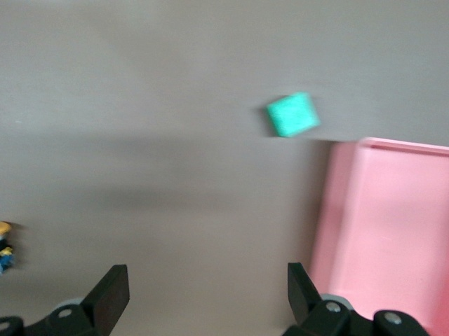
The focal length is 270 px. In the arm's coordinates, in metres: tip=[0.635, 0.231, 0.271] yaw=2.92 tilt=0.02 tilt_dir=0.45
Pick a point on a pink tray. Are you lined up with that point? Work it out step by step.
Pink tray: at (381, 251)
Going straight down, the gripper lands at: (220, 184)
Error right in the picture ≈ 0.269 m
Error up in the picture ≈ -0.122 m
Picture right, in the arm's axes = (cos(yaw), sin(yaw)) = (cos(2.92), sin(2.92)) = (-0.976, 0.220)
Picture up, in the arm's axes = (-sin(yaw), cos(yaw)) = (-0.220, -0.976)
Move = error right × picture right + error up × picture up = 0.269 × (-0.976, 0.220) + (-0.122) × (-0.220, -0.976) = (-0.236, 0.178) m
Goal = tip + move = (0.635, 0.231) + (-0.236, 0.178) = (0.399, 0.409) m
Distance to move = √((-0.236)² + 0.178²) = 0.296 m
Lined up (within 0.02 m)? 0.296 ≥ 0.02, so no
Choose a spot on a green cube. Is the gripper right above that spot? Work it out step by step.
Green cube: at (292, 113)
Going straight down, the gripper lands at: (220, 184)
Error right in the picture ≈ 0.101 m
Error up in the picture ≈ 0.106 m
Picture right, in the arm's axes = (cos(yaw), sin(yaw)) = (cos(2.92), sin(2.92)) = (-0.976, 0.220)
Picture up, in the arm's axes = (-sin(yaw), cos(yaw)) = (-0.220, -0.976)
Move = error right × picture right + error up × picture up = 0.101 × (-0.976, 0.220) + 0.106 × (-0.220, -0.976) = (-0.122, -0.081) m
Goal = tip + move = (0.635, 0.231) + (-0.122, -0.081) = (0.513, 0.150) m
Distance to move = √((-0.122)² + (-0.081)²) = 0.146 m
Lined up (within 0.02 m)? 0.146 ≥ 0.02, so no
